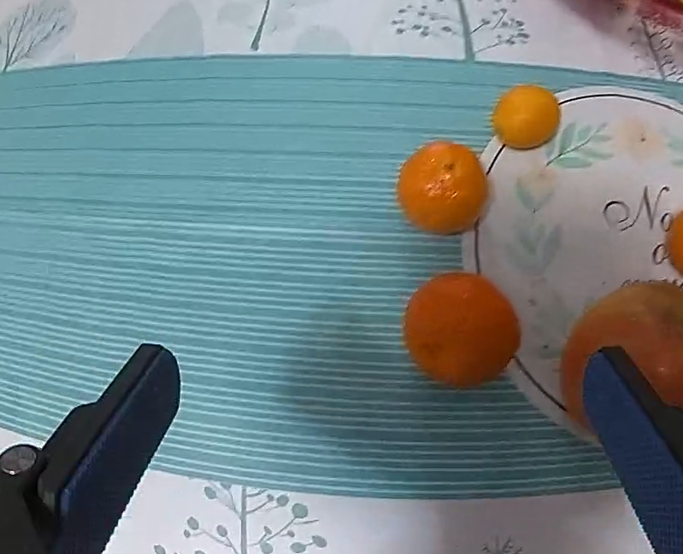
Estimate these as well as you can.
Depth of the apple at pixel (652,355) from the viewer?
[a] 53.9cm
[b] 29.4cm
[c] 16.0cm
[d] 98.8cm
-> [c] 16.0cm
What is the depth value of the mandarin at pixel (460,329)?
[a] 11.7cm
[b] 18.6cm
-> [b] 18.6cm
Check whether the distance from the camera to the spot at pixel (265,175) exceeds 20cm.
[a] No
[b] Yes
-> [b] Yes
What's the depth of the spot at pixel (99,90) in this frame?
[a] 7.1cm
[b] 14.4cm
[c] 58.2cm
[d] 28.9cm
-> [d] 28.9cm
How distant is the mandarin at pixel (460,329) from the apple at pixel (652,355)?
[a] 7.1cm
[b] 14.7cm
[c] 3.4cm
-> [a] 7.1cm
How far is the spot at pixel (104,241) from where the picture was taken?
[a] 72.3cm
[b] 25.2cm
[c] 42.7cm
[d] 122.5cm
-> [b] 25.2cm
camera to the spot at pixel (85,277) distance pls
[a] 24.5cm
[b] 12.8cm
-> [a] 24.5cm
